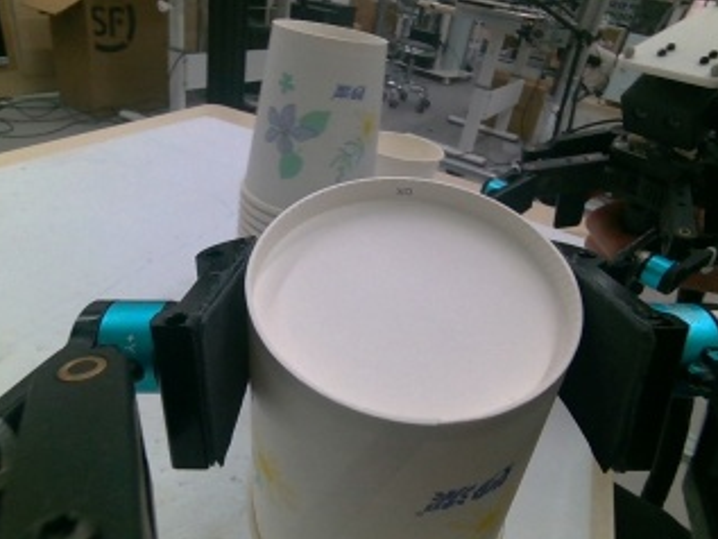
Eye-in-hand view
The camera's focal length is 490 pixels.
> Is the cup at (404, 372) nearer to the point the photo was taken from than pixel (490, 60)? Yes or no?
yes
